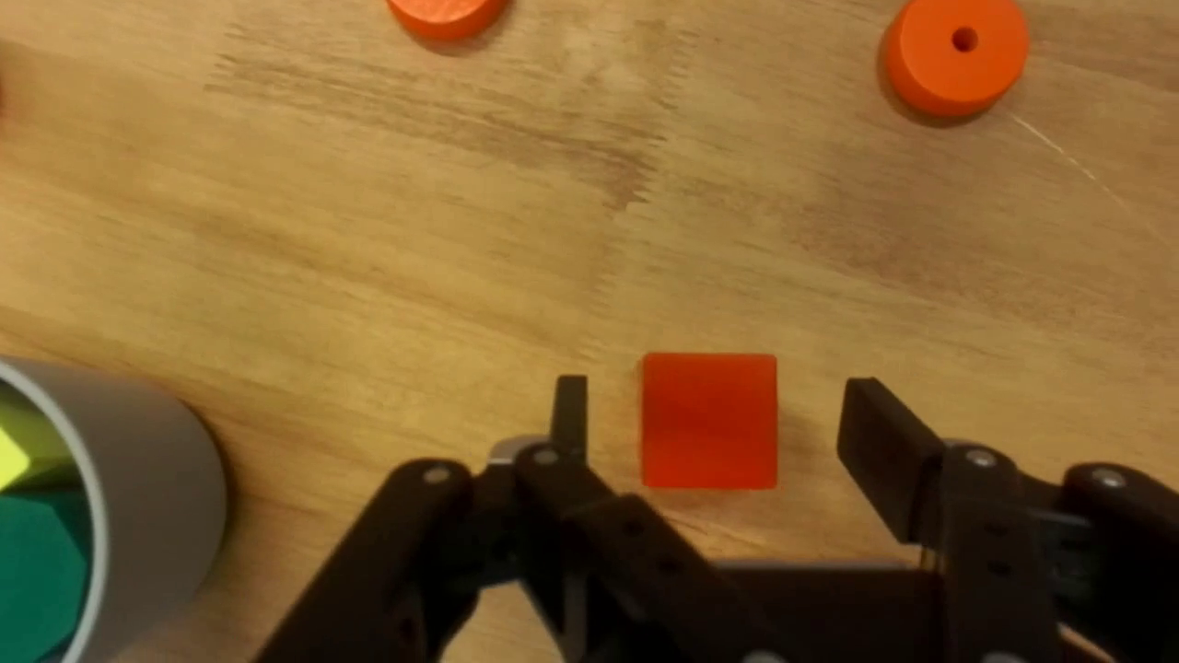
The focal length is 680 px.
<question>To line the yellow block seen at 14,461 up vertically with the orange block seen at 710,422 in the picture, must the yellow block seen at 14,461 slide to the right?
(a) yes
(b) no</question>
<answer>a</answer>
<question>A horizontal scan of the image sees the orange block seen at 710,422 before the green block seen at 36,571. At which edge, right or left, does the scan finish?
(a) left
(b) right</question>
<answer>a</answer>
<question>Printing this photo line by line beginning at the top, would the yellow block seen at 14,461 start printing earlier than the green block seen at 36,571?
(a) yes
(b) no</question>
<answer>a</answer>
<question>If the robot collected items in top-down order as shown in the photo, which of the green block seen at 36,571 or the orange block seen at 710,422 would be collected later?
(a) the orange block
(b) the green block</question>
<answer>b</answer>
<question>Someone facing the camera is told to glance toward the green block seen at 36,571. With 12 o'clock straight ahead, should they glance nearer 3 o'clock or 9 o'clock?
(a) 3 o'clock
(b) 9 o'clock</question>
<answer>a</answer>
